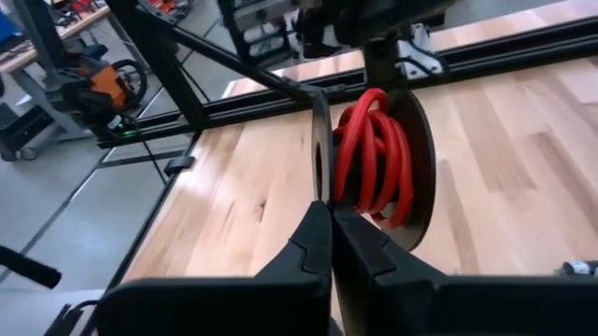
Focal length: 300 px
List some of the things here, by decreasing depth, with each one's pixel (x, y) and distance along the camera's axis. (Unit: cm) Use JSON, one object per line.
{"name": "wooden workbench", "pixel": [517, 154], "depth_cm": 34.0}
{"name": "red cable", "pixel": [367, 123], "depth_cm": 11.7}

